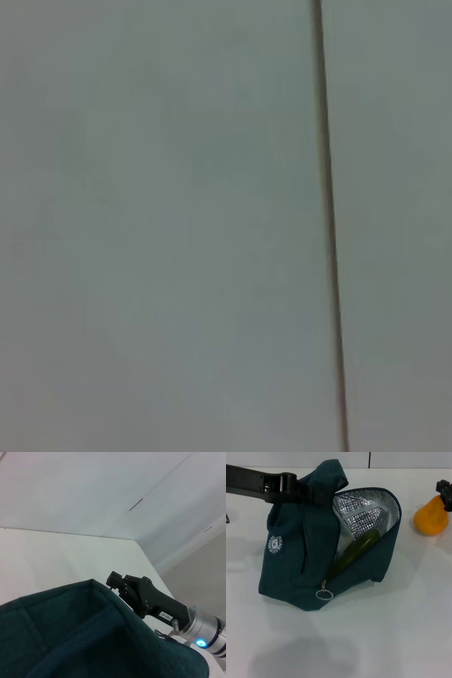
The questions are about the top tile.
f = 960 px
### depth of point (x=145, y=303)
Relative to the camera, point (x=145, y=303) sits at a depth of 401 millimeters.

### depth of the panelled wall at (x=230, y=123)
Relative to the camera, the panelled wall at (x=230, y=123) sits at a depth of 349 millimeters.

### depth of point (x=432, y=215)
Relative to the camera, point (x=432, y=215) sits at a depth of 315 millimeters.

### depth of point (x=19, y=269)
Relative to the camera, point (x=19, y=269) sits at a depth of 436 millimeters.

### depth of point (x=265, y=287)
Relative to the camera, point (x=265, y=287) sits at a depth of 364 millimeters.

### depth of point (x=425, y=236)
Relative to the camera, point (x=425, y=236) sits at a depth of 319 millimeters.

